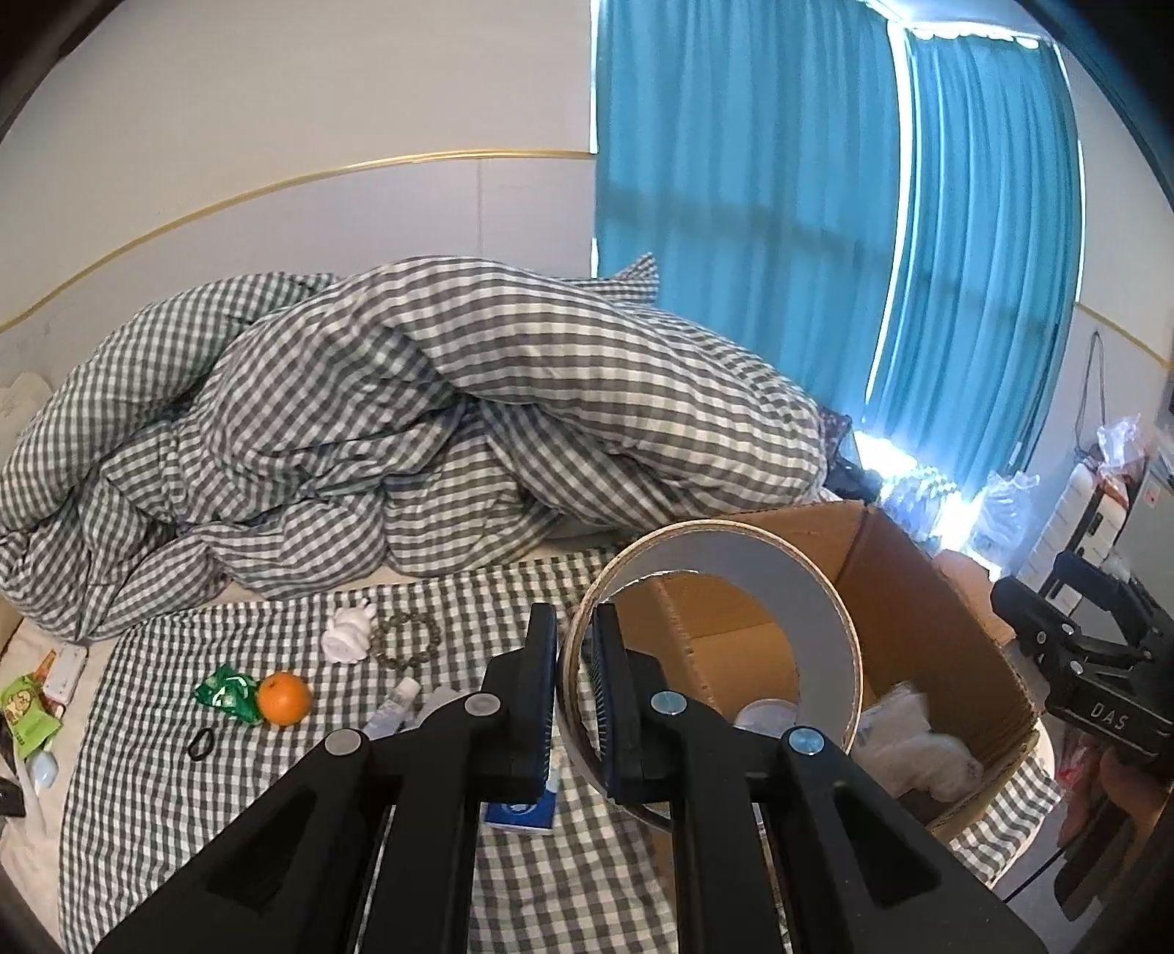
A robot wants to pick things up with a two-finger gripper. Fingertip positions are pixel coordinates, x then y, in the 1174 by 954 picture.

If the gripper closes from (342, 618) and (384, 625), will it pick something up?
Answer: Yes

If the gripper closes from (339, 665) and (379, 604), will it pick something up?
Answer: Yes

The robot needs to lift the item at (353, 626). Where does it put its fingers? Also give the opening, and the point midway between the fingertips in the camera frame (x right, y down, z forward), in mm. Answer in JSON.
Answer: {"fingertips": [[337, 664], [376, 602]], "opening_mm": 90, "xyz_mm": [-227, 138, 431]}

